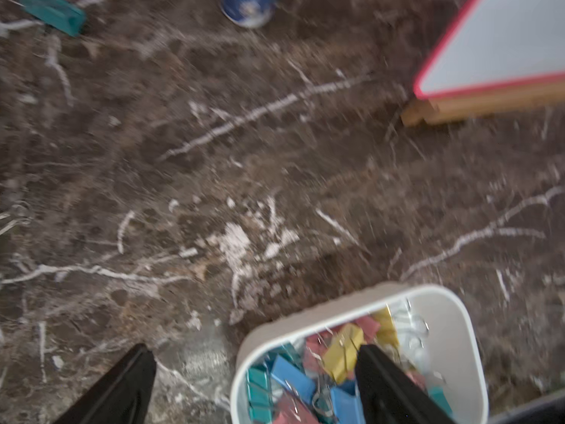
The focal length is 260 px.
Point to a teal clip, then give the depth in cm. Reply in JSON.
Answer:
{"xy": [52, 10], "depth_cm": 22.5}

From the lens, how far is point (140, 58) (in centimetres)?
25.8

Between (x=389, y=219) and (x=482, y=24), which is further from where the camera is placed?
(x=389, y=219)

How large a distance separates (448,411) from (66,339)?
0.40 meters

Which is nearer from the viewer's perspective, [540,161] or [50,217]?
[50,217]

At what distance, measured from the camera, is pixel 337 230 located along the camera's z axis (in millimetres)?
310

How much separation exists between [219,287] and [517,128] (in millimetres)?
441

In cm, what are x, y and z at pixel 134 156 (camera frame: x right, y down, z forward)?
(-15.6, -5.4, 25.3)

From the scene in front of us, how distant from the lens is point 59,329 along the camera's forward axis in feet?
0.75

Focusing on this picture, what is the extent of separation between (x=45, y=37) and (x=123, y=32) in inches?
2.99

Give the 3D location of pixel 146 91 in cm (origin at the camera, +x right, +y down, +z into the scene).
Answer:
(-14.6, -12.0, 25.8)

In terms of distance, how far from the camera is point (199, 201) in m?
0.27

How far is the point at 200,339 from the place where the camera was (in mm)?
265

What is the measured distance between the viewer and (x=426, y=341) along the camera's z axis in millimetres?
324

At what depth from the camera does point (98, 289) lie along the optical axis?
240 mm

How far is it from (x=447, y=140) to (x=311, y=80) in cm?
19.3

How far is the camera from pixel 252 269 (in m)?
0.28

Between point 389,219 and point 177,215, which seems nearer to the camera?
point 177,215
